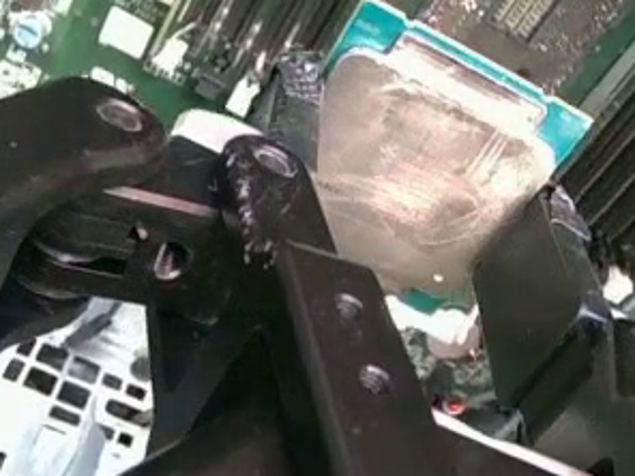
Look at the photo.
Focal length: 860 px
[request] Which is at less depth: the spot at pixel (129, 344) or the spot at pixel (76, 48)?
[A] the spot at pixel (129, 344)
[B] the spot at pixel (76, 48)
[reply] [B] the spot at pixel (76, 48)
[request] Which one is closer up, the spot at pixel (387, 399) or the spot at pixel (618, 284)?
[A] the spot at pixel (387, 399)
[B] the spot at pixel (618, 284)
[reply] [A] the spot at pixel (387, 399)
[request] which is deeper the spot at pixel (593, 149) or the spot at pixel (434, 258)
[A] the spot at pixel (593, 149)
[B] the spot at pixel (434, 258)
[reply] [A] the spot at pixel (593, 149)
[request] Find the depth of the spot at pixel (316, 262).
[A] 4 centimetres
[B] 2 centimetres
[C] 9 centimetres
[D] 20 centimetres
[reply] [C] 9 centimetres
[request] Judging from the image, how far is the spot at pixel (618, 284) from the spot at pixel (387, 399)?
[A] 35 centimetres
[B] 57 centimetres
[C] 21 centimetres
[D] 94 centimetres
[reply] [C] 21 centimetres
